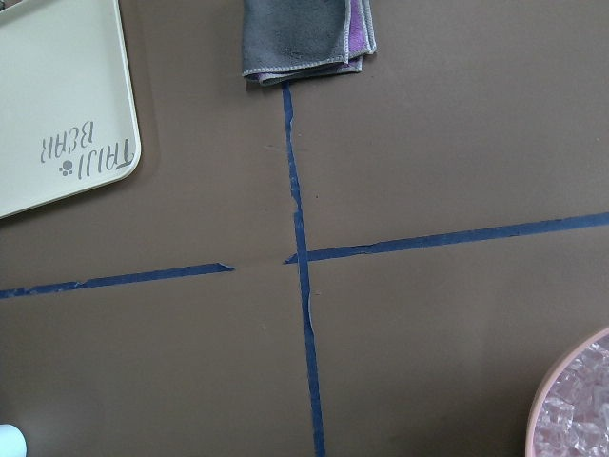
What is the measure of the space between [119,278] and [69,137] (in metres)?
0.18

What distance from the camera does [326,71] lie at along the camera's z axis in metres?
0.44

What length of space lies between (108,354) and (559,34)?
1.804 ft

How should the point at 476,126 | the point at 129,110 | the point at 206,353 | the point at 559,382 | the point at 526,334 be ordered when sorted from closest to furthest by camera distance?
1. the point at 559,382
2. the point at 526,334
3. the point at 476,126
4. the point at 206,353
5. the point at 129,110

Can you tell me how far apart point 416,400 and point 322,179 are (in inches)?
8.77

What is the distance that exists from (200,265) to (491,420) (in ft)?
1.02

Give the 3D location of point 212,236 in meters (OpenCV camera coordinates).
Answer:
(-0.098, 0.010, 0.465)

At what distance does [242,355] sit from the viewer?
1.452ft

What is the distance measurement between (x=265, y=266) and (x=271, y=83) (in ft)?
0.62

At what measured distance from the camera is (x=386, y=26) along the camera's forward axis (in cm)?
43.5

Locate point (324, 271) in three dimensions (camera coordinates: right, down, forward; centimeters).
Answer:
(1.9, 4.3, 42.8)

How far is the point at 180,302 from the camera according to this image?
0.47 meters

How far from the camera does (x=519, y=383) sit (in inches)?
14.59

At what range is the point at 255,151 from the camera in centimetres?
46.1

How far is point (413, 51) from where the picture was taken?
0.42 m

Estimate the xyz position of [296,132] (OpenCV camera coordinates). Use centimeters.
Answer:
(-0.9, -9.7, 45.1)

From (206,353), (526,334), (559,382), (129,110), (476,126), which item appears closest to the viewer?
(559,382)

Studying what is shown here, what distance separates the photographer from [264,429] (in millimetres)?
428

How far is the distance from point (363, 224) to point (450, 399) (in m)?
0.17

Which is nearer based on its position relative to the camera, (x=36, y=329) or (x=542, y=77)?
(x=542, y=77)

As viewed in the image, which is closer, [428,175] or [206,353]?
[428,175]

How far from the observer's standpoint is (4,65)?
572mm
